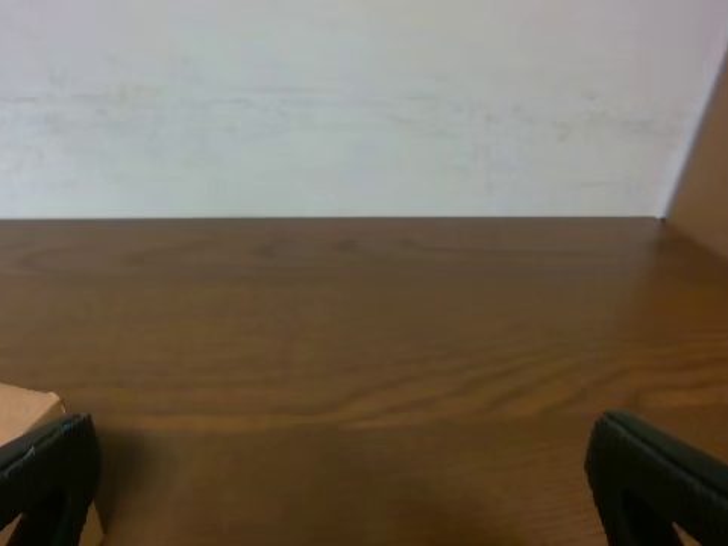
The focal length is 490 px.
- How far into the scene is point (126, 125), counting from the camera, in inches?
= 19.9
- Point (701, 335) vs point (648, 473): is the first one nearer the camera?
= no
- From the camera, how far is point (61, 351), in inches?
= 14.3
